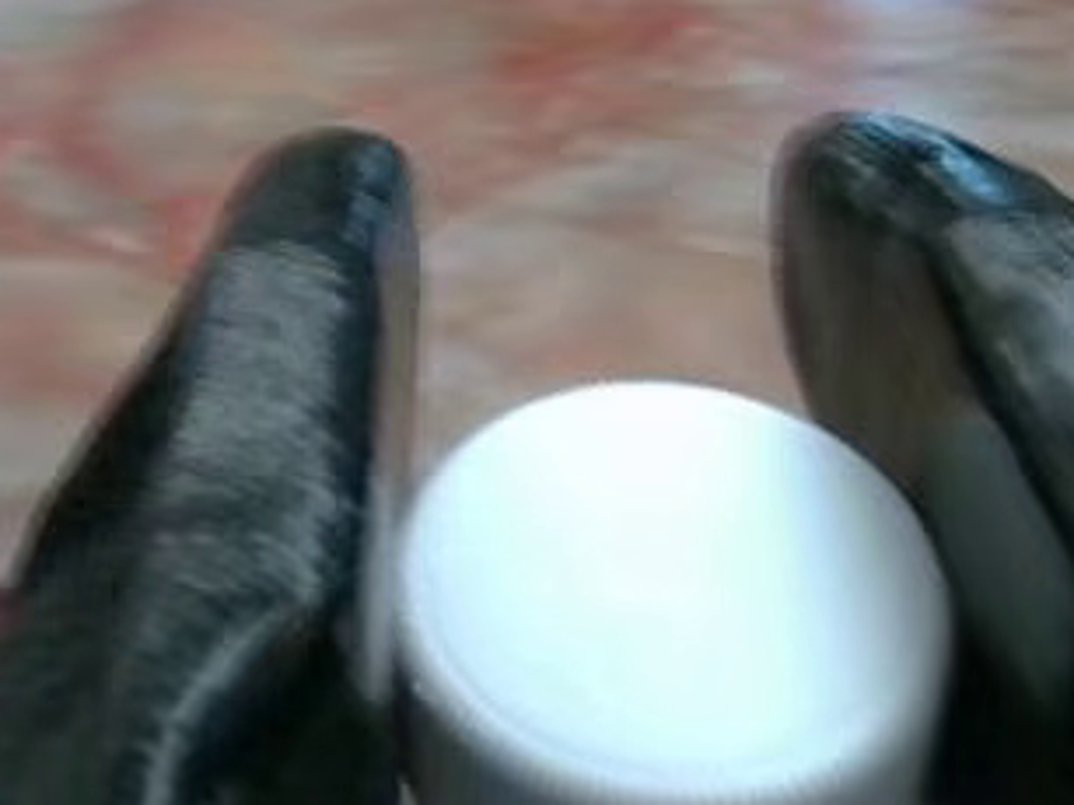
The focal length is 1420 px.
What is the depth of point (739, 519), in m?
0.068
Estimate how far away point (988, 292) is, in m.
0.068
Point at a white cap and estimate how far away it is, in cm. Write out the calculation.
Position in the image: (676, 607)
Endpoints: (407, 701), (939, 701)
Size in the image = 939 − 407 = 532 px
Actual size ≈ 2.3 cm
Distance from the camera = focal length × actual size / size in the image = 1420 × 2.3 / 532 = 6.1 cm
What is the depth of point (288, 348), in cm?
6.4
